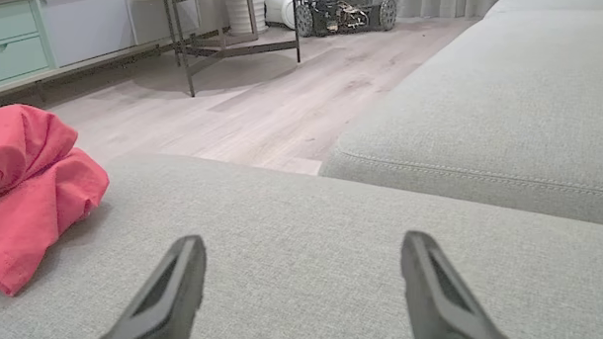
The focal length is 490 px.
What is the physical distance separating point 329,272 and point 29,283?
0.758 ft

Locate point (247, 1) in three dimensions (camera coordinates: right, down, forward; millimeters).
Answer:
(-361, -1115, 3350)

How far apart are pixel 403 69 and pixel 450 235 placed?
2.095 meters

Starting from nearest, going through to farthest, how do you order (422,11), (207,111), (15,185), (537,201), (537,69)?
(15,185) < (537,201) < (537,69) < (207,111) < (422,11)

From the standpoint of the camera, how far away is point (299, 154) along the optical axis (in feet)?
5.015

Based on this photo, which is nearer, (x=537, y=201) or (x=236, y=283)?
(x=236, y=283)

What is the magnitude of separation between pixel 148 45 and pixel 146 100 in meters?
0.613

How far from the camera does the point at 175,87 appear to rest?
2.392 meters

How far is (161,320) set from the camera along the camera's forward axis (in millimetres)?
81

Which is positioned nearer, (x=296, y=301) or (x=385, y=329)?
(x=385, y=329)

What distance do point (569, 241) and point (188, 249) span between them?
34.5 centimetres

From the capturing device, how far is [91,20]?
2.382m

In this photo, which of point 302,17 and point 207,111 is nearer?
point 207,111

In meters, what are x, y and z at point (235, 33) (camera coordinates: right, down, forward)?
(-0.476, -0.978, 3.606)

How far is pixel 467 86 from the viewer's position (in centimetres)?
76.8

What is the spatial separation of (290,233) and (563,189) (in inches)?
12.89

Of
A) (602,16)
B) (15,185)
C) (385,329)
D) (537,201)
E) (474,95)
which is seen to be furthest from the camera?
(602,16)

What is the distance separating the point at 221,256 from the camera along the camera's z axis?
0.366m

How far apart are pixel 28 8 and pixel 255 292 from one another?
224.5 centimetres

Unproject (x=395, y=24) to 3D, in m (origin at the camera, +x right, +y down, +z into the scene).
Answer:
(0.666, -1.020, 3.545)

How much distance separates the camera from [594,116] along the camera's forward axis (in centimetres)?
61.6

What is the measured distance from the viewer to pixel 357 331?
0.913ft

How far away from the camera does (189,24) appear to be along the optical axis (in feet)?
9.909
